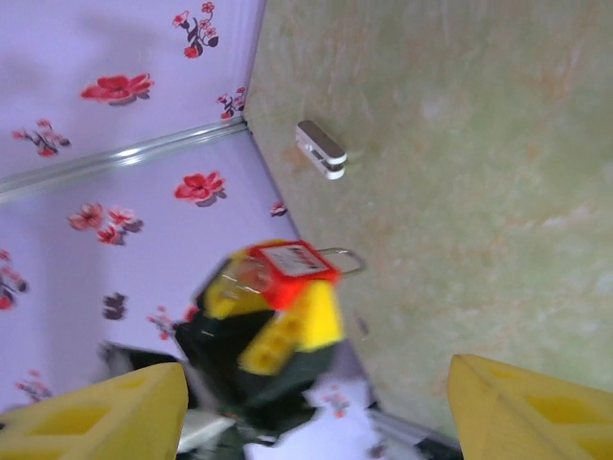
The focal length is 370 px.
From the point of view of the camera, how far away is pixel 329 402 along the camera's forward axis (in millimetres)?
816

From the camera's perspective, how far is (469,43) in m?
0.294

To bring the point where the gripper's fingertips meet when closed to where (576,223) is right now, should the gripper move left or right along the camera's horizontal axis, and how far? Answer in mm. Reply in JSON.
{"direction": "right", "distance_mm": 195}

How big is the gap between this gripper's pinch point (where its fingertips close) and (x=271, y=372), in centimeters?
12.0

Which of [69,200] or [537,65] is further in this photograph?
[69,200]

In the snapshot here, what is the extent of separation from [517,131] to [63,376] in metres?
0.832

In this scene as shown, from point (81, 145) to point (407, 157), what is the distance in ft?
2.170

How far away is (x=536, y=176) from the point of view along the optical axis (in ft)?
0.937

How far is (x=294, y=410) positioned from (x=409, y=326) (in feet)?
1.125

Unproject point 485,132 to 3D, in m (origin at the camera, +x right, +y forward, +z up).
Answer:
(0.148, 0.312, 0.082)

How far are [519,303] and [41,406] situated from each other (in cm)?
37.0

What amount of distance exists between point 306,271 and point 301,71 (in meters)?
0.419

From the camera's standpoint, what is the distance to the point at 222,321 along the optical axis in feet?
0.799

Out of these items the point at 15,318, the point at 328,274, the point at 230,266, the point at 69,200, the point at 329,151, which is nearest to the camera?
the point at 328,274

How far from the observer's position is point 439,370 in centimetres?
50.8

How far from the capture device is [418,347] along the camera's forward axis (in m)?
0.537

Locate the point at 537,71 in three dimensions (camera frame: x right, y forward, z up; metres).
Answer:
(0.159, 0.256, 0.111)

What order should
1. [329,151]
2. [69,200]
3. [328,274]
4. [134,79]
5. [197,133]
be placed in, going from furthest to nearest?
1. [197,133]
2. [69,200]
3. [134,79]
4. [329,151]
5. [328,274]

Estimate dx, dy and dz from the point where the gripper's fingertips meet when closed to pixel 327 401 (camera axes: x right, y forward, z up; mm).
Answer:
(38, 722, -337)

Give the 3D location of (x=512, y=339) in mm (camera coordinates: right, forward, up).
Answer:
(203, 368, -108)

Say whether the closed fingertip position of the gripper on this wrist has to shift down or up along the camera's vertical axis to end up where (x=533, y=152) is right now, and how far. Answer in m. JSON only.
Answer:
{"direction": "up", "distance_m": 0.096}

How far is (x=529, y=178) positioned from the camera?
0.292 metres

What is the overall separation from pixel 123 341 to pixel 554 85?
79.9 centimetres

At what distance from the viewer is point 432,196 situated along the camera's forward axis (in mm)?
397

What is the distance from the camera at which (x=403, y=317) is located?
0.542 meters

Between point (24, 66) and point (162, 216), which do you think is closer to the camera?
point (24, 66)
